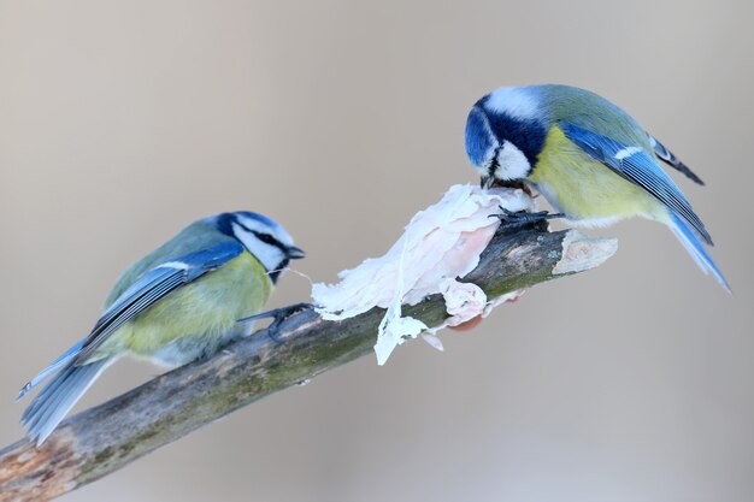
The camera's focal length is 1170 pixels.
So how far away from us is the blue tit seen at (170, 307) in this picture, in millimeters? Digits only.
415
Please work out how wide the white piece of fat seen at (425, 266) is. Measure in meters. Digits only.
0.033
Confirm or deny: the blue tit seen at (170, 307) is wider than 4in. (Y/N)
N.
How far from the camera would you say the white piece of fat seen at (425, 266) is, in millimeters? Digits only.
372
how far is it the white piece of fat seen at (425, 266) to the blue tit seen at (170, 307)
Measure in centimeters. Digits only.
10.0
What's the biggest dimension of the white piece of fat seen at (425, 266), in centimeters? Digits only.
7.3
